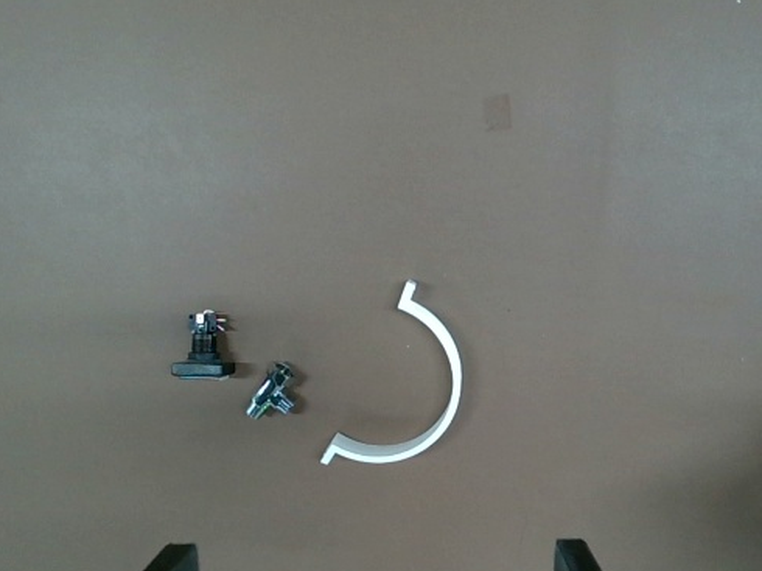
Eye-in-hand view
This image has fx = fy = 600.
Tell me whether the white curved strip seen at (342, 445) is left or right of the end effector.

left

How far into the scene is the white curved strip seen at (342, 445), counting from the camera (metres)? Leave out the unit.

0.580

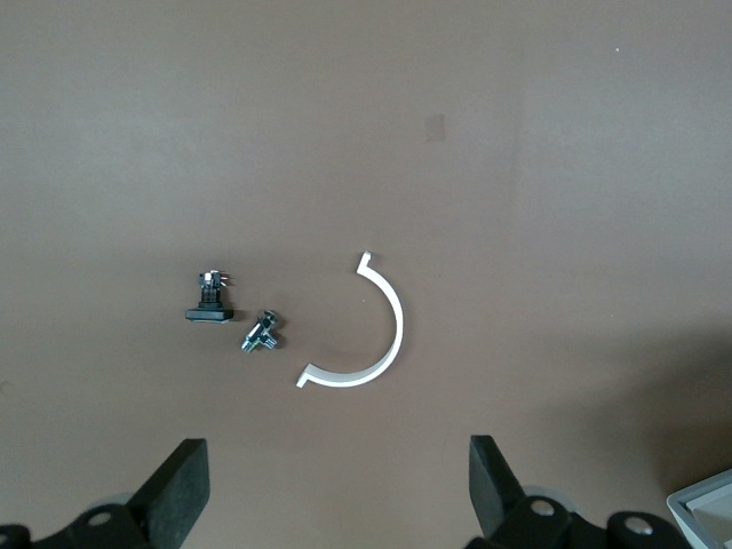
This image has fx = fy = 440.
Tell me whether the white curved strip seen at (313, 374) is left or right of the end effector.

left

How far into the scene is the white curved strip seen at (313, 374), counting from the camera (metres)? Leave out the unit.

0.570

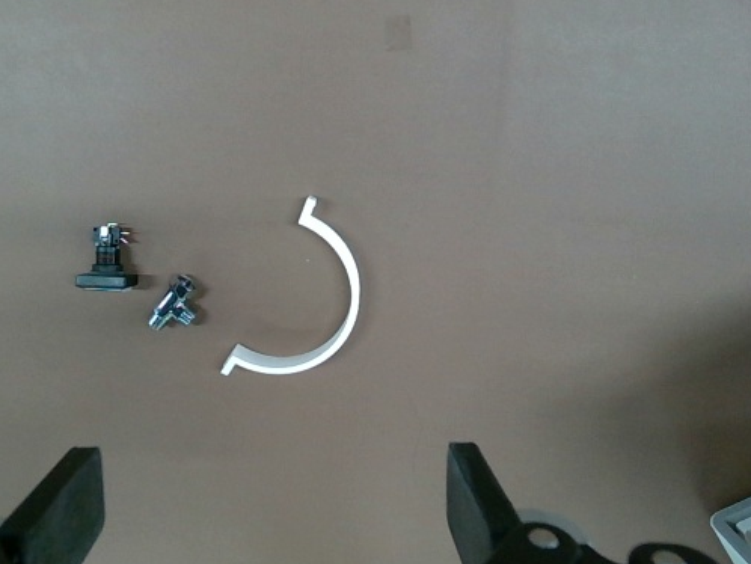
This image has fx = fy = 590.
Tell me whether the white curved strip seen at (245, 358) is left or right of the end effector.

left

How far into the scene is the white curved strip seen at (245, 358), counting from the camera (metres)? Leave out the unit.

0.575

